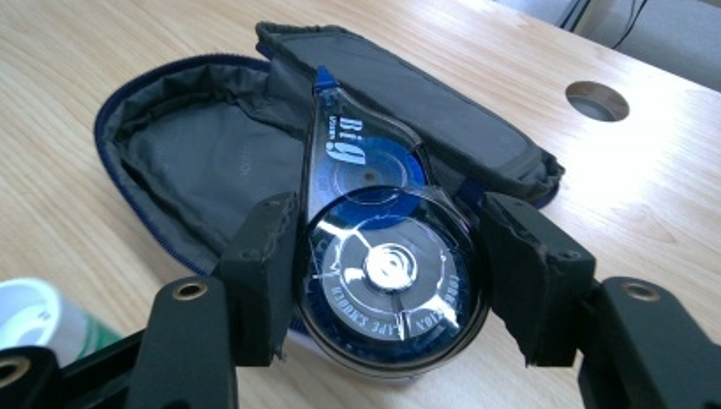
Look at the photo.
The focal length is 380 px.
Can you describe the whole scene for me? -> A black two-fingered gripper is holding a see-through blue tape dispenser with a round body above an open dark zip-up pouch. The pouch lies on a light wood-grain table with a round hole in it. Part of a white and green round object shows at the lower left.
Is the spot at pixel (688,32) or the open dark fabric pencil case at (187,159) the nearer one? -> the open dark fabric pencil case at (187,159)
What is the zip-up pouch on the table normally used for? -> Holding pens and stationery
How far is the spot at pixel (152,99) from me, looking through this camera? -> 22.5 cm
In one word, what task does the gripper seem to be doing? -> Packing
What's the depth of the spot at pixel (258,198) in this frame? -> 21.8 cm
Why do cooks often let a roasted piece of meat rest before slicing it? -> Resting helps the meat keep more of its juices when it is cut.
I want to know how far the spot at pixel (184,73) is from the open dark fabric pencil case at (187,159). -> 5.5 cm
